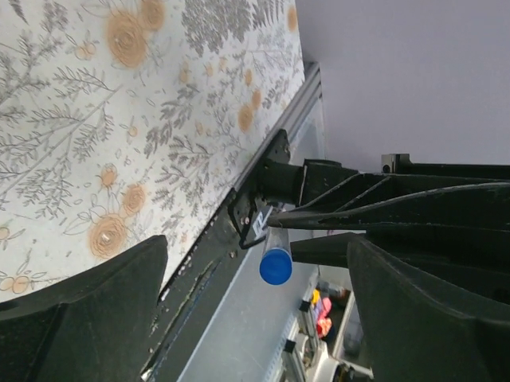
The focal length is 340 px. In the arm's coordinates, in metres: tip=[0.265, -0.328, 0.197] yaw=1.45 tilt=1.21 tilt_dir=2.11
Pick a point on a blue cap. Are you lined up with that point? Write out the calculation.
Blue cap: at (276, 267)
Going straight down, the gripper lands at: (7, 190)
Gap right in the picture ≈ -0.010 m (measured parallel to the ground, though from here the point appears right of the landing spot)
Gap up in the picture ≈ -0.006 m
Picture right, in the arm's axes = (cos(yaw), sin(yaw)) = (cos(1.45), sin(1.45)) = (0.121, 0.993)
Picture up, in the arm's axes = (-sin(yaw), cos(yaw)) = (-0.993, 0.121)
Move = gap right × picture right + gap up × picture up = -0.010 × (0.121, 0.993) + (-0.006) × (-0.993, 0.121) = (0.005, -0.011) m
Target = tip + move = (0.265, -0.328) + (0.005, -0.011) = (0.270, -0.339) m
Length of the move = √(0.005² + (-0.011)²) = 0.012 m
Lined up (within 0.02 m)? 0.012 < 0.02, so yes
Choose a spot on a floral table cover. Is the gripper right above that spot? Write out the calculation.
Floral table cover: at (104, 103)
Going straight down, the gripper lands at: (7, 190)
Gap right in the picture ≈ 0.083 m
Gap up in the picture ≈ 0.056 m
Picture right, in the arm's axes = (cos(yaw), sin(yaw)) = (cos(1.45), sin(1.45)) = (0.121, 0.993)
Picture up, in the arm's axes = (-sin(yaw), cos(yaw)) = (-0.993, 0.121)
Move = gap right × picture right + gap up × picture up = 0.083 × (0.121, 0.993) + 0.056 × (-0.993, 0.121) = (-0.046, 0.089) m
Target = tip + move = (0.265, -0.328) + (-0.046, 0.089) = (0.219, -0.239) m
Length of the move = √((-0.046)² + 0.089²) = 0.100 m
Lined up (within 0.02 m)? 0.100 ≥ 0.02, so no
